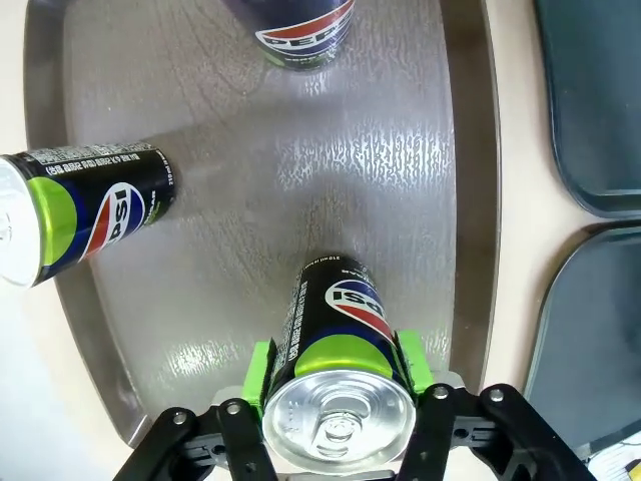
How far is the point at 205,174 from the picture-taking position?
20.4cm

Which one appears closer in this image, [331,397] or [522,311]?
[331,397]

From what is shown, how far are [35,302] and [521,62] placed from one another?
40.5 centimetres

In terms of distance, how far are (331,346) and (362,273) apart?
8.3 centimetres

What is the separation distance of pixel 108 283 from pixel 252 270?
0.110m

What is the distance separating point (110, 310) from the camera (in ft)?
0.770

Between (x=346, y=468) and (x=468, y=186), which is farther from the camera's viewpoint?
(x=468, y=186)

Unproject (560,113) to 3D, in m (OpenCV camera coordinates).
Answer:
(0.154, -0.085, 0.187)

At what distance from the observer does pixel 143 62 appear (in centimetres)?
18.3

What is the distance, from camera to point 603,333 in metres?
0.235

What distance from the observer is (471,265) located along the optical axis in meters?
0.211

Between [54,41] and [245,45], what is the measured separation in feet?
0.469

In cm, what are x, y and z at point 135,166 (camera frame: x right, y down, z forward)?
(-9.0, -3.8, 15.8)

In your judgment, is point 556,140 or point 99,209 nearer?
point 99,209

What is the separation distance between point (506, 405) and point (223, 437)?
0.263 feet

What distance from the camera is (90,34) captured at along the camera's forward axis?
0.175 metres

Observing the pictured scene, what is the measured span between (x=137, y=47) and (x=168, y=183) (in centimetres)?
9.2

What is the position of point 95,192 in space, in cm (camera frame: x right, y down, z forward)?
(-9.0, -2.1, 12.4)

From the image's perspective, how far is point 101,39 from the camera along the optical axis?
6.96 inches

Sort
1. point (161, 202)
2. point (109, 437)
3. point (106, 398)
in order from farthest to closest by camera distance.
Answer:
point (109, 437)
point (106, 398)
point (161, 202)

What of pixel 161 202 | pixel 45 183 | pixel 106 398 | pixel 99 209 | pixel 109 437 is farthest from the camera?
pixel 109 437

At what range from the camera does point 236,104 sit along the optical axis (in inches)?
7.52

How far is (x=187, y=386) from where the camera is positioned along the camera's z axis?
0.831 feet
